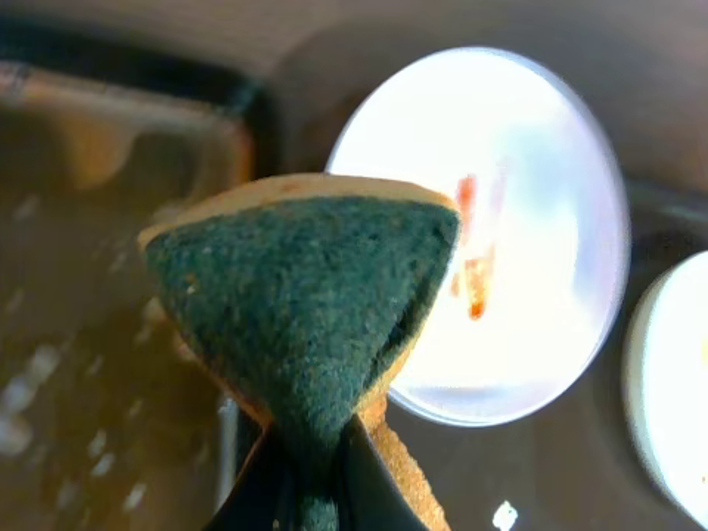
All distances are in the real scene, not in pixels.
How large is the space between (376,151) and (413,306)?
161 millimetres

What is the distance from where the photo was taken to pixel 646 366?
308mm

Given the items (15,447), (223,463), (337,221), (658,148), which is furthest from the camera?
(658,148)

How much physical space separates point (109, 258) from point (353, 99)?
150 millimetres

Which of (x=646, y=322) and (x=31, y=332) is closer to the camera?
(x=31, y=332)

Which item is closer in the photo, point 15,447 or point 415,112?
point 15,447

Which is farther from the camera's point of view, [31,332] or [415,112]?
[415,112]

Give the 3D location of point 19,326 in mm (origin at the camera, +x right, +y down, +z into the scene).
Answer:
(-131, 24, 177)

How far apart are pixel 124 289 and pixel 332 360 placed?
0.484 ft

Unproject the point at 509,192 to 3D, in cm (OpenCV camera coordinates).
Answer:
(8.7, -4.1, 27.5)

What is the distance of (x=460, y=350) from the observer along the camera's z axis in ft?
0.86

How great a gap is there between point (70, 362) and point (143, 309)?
0.114 ft

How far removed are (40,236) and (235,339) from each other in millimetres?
150

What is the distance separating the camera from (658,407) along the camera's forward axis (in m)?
0.32

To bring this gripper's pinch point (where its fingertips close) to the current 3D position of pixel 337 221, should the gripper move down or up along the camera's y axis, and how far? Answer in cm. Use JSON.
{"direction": "up", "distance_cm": 4.1}

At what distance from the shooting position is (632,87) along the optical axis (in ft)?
1.19

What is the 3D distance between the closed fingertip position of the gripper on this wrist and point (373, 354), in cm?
2.5

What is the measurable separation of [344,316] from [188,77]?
186 millimetres

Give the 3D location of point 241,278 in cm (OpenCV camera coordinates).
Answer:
(-1.9, 0.2, 8.1)

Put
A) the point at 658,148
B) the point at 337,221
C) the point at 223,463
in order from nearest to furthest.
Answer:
the point at 337,221 → the point at 223,463 → the point at 658,148

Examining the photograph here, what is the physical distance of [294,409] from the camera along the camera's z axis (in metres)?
0.08

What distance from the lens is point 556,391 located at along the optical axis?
10.34 inches

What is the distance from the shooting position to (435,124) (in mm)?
252

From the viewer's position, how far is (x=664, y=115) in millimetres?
375

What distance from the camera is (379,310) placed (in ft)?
0.27

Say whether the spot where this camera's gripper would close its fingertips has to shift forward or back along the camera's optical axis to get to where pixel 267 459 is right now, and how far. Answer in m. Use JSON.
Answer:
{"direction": "back", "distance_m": 0.022}

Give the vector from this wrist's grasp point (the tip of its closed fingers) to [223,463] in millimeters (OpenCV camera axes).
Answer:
(-49, 52, 108)
